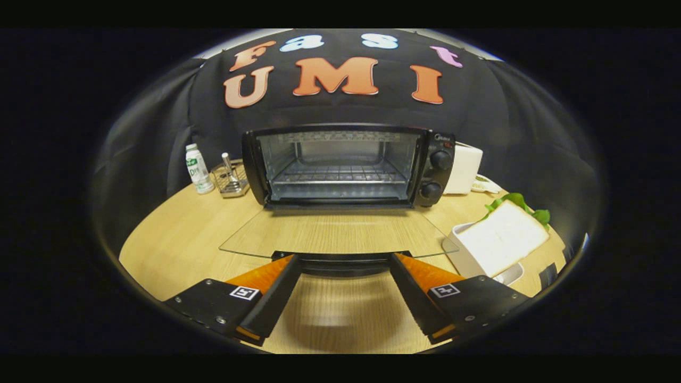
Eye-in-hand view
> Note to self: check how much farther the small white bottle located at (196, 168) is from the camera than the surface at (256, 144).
~11.9cm
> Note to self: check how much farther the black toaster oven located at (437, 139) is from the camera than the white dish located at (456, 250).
~5.0cm
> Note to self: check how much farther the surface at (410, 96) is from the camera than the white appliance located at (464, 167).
~27.3cm
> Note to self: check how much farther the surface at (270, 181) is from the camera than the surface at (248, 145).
~6.2cm
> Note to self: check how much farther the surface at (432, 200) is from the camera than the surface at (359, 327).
~18.8cm
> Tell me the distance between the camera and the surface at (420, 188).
~30.2cm
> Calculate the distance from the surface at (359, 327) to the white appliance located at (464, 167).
~44.2cm
